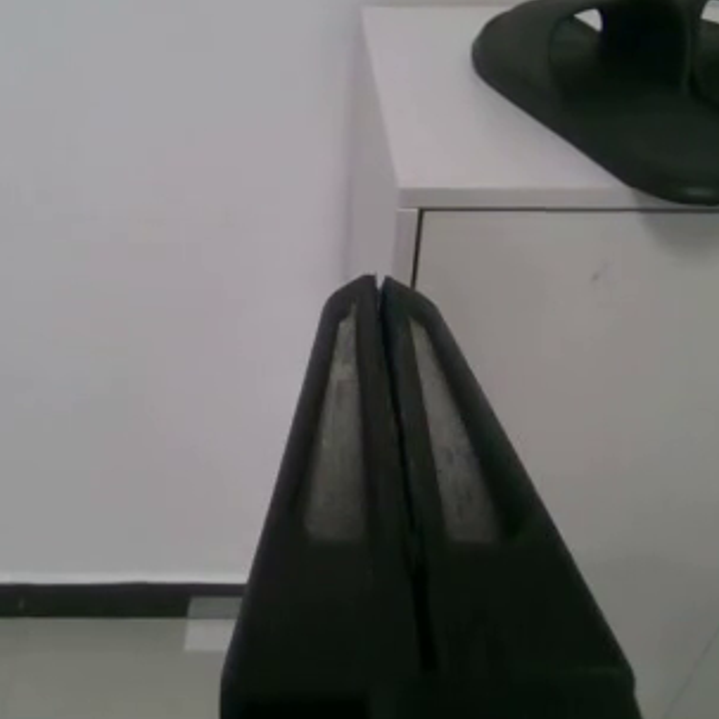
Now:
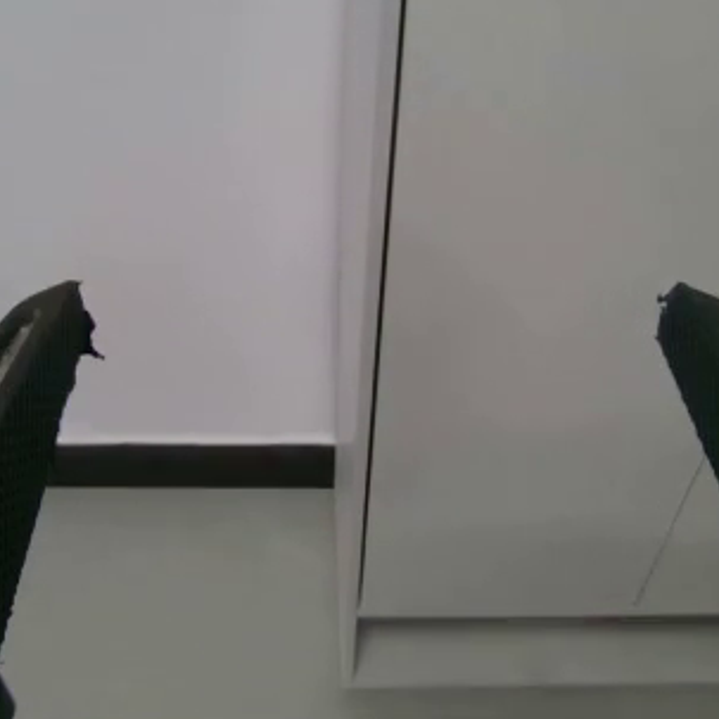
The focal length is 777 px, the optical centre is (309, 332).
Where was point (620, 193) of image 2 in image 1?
[603, 507]
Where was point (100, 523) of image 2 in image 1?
[111, 656]
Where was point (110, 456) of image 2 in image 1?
[120, 593]
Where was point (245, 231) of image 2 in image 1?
[250, 411]
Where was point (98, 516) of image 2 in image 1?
[108, 648]
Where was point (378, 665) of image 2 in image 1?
out of view
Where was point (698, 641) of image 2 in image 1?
out of view
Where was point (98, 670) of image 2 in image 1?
out of view
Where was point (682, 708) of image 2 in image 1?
out of view
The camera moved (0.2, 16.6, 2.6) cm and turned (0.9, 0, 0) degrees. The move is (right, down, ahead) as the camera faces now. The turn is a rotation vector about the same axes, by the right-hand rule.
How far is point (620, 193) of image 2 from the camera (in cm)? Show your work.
In image 1: (603, 507)
Lens distortion: small
Corrected for the turn = (603, 507) rotated by (-0.9, 0, 0) degrees = (604, 520)
Parallax in y = 520 - 193 = 327 px
Pixels from centre = 520 - 332 = 188 px
Depth = (focal length × move down - pixels from centre × move ahead) / parallax = (777 × 16.6 - 188 × 2.6) / 327 = (12898.2 - 488.8) / 327 = 12409.4 / 327 = 37.9 cm
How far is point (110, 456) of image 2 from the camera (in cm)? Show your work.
In image 1: (120, 593)
Lens distortion: small
Corrected for the turn = (120, 593) rotated by (-0.9, 0, 0) degrees = (119, 607)
Parallax in y = 607 - 456 = 151 px
Pixels from centre = 607 - 332 = 275 px
Depth = (focal length × move down - pixels from centre × move ahead) / parallax = (777 × 16.6 - 275 × 2.6) / 151 = (12898.2 - 715) / 151 = 12183.2 / 151 = 80.7 cm
